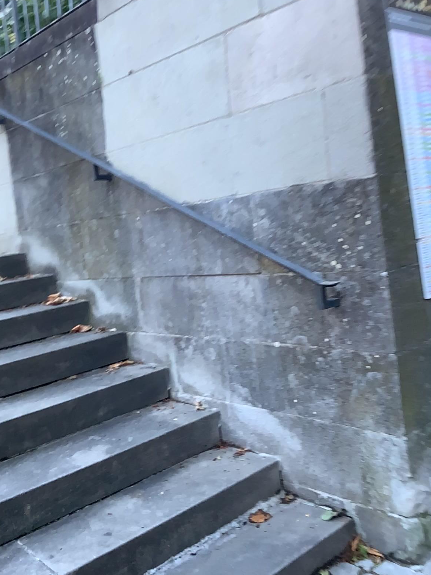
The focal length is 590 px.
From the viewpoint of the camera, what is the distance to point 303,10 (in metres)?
2.02

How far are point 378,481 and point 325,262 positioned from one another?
77cm

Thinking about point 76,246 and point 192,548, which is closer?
point 192,548

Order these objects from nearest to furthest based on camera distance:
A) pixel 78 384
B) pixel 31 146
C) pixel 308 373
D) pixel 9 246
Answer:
pixel 308 373
pixel 78 384
pixel 31 146
pixel 9 246

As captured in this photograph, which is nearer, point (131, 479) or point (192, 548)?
point (192, 548)

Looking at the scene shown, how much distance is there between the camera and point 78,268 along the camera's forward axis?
3339mm

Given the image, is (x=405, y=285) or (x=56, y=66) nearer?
(x=405, y=285)

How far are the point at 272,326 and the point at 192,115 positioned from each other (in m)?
0.96

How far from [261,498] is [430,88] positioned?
1.63 meters

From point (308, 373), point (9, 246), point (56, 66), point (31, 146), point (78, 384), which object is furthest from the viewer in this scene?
point (9, 246)

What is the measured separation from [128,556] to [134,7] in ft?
7.55

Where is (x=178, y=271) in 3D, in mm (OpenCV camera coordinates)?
(-167, -74, 2681)

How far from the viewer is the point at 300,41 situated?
2042mm

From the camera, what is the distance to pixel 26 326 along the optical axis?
9.87ft

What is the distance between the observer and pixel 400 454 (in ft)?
6.38

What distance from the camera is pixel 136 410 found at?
8.76 feet

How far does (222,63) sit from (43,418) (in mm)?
1585

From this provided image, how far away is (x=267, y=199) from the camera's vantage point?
2.24m

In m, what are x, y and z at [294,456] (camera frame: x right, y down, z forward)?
(0.31, 0.65, 2.29)

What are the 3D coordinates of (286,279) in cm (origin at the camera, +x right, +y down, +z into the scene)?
(27, -3, 222)

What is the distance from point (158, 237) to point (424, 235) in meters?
1.22

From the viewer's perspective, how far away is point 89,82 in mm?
3068

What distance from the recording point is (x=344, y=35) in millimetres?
1917
